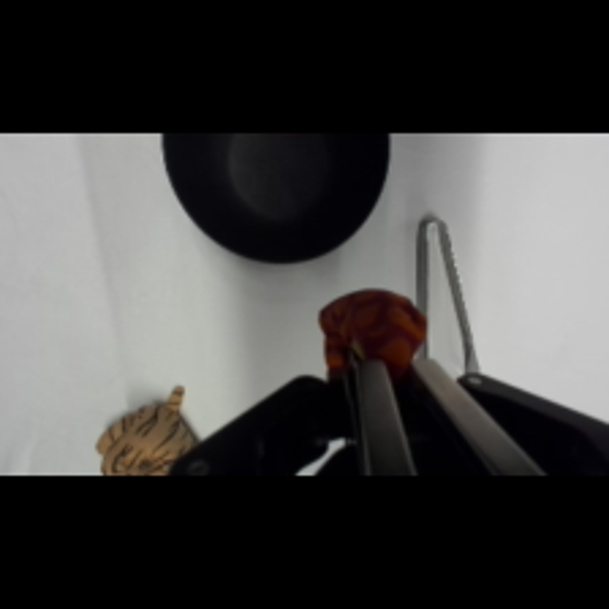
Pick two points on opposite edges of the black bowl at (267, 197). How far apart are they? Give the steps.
Real size ~ 16.1 cm
Edges: (178, 198), (379, 198)
Size in pixels = 379 - 178 = 201 px
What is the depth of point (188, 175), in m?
0.274
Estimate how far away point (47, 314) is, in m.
0.331
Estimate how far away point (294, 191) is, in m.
0.316
